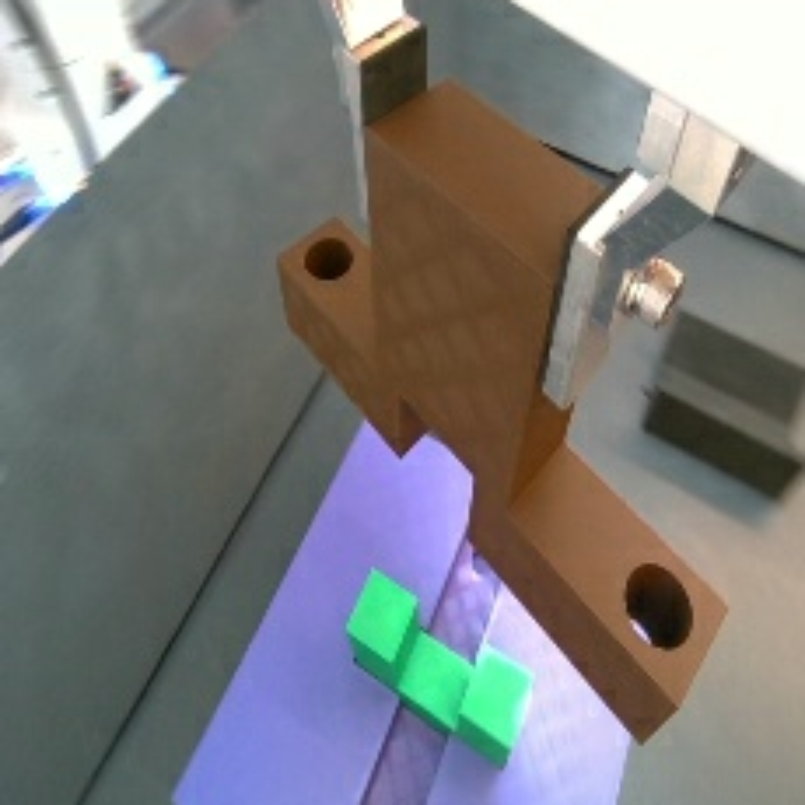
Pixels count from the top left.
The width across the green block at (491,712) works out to 0.028 m.
